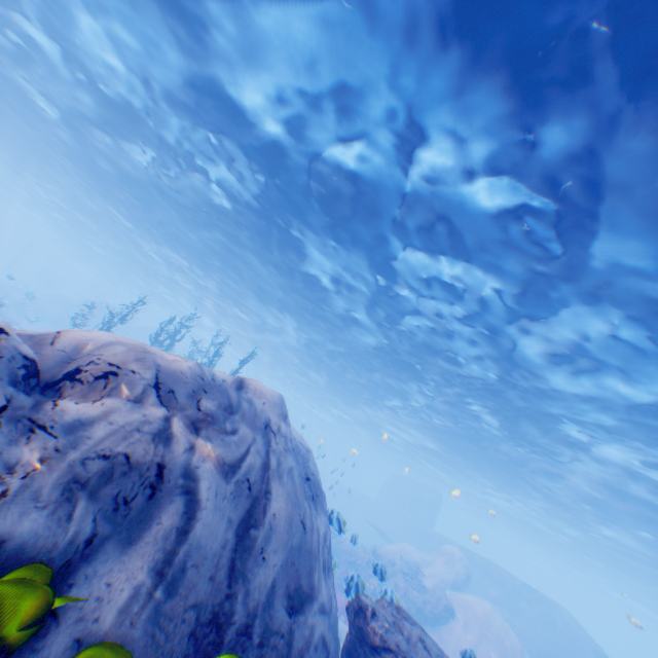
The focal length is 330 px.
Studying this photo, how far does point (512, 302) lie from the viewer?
1107 centimetres

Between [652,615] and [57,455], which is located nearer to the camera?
[57,455]

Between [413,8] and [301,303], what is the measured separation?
15459mm

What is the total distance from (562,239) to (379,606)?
30.0ft

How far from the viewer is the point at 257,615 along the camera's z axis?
3506 mm

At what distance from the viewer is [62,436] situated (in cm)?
288

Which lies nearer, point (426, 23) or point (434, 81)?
point (426, 23)

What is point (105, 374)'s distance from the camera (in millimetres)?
3820

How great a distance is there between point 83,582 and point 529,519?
148 ft

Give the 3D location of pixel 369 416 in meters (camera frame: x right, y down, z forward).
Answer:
(4.50, 9.74, 36.44)

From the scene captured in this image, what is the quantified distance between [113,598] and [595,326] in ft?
41.1

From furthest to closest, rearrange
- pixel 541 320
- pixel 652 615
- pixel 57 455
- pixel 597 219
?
pixel 652 615 > pixel 541 320 > pixel 597 219 > pixel 57 455

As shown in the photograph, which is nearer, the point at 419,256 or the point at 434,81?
the point at 434,81

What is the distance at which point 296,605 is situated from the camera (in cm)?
398

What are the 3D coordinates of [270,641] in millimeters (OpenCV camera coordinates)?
(-613, 3295, 3475)

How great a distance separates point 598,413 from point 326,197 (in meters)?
14.0

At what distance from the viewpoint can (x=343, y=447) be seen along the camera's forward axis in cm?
7694

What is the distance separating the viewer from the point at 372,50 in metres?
7.18

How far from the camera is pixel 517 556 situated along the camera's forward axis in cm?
7038

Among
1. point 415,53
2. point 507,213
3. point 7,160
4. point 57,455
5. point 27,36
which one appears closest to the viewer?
point 57,455

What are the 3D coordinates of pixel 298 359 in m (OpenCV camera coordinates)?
(-2.98, 2.98, 32.34)

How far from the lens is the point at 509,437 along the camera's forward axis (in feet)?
67.2

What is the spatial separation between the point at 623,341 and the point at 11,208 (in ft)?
235
